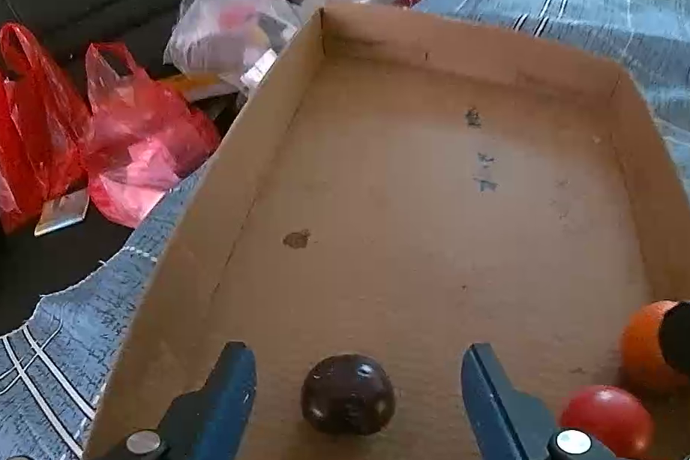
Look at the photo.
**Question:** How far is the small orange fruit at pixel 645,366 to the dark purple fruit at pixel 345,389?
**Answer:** 110 mm

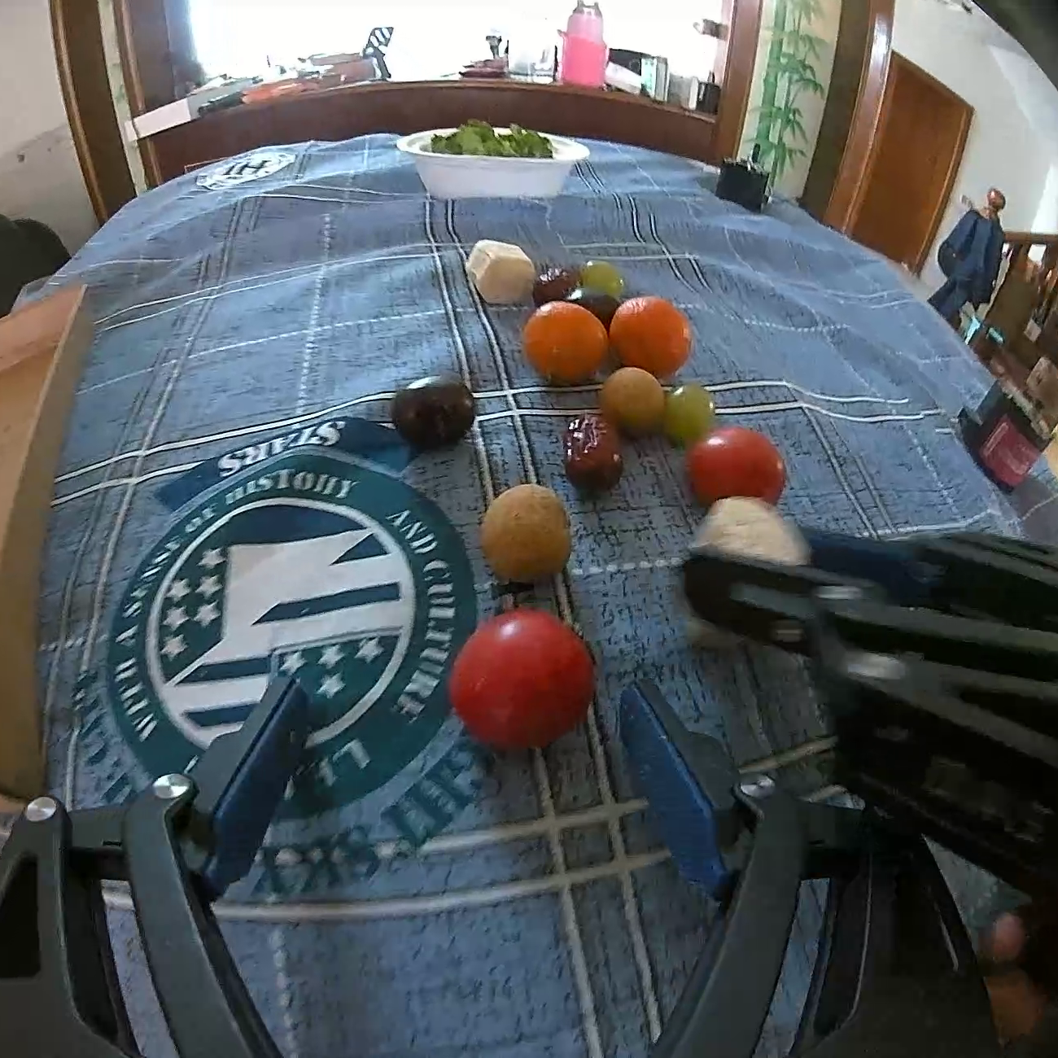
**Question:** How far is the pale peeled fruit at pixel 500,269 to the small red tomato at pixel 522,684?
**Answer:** 200 mm

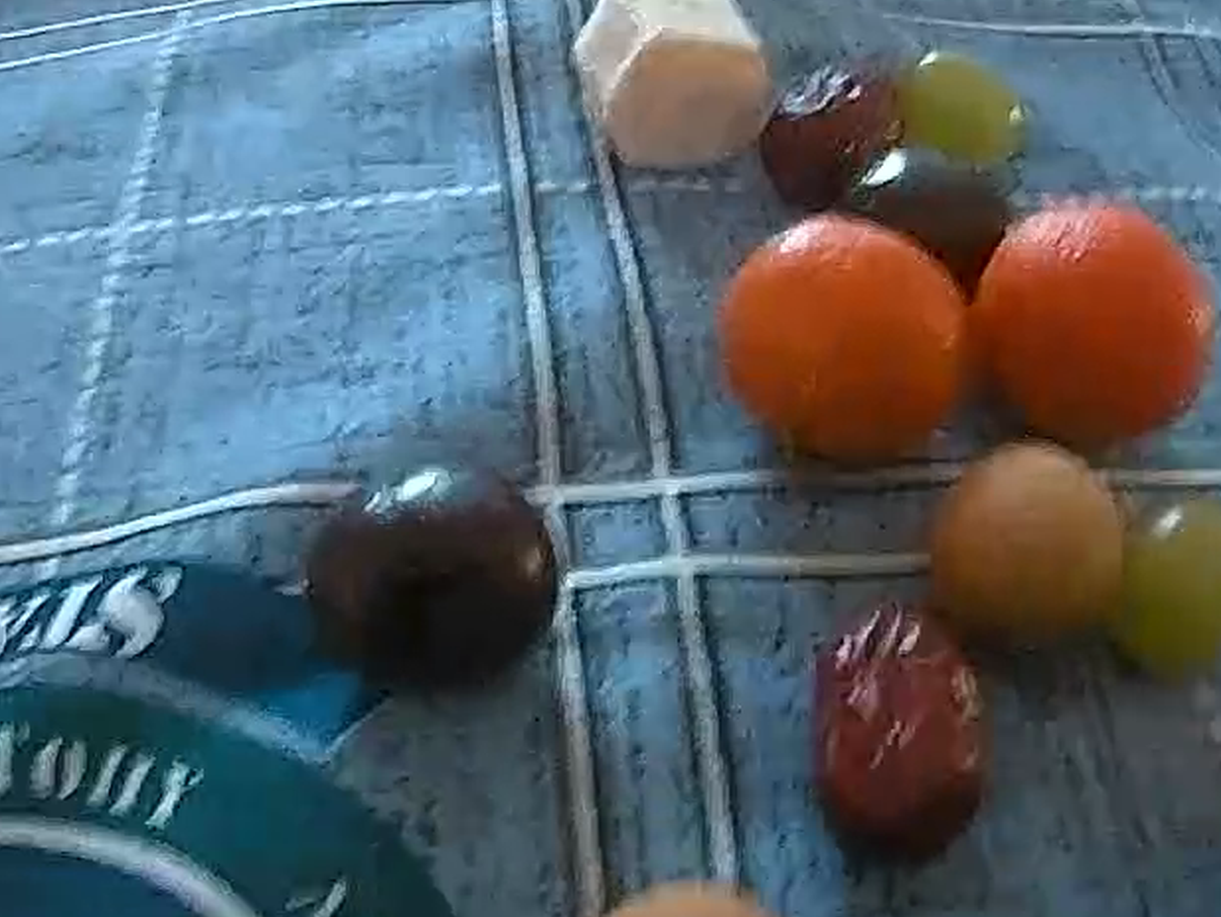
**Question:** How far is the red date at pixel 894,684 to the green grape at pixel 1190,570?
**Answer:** 46 mm

